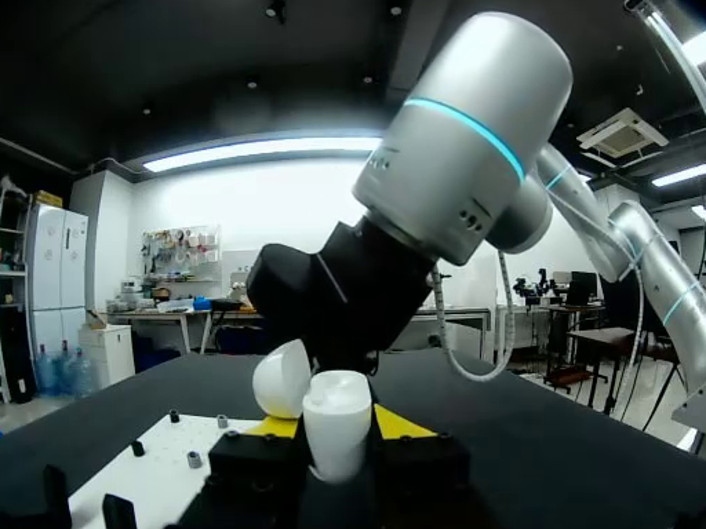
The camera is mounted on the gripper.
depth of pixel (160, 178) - 3.209 m
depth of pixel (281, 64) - 2.494 m
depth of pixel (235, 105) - 2.876 m
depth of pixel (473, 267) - 3.074 m
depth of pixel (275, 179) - 3.250 m
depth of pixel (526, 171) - 0.155 m
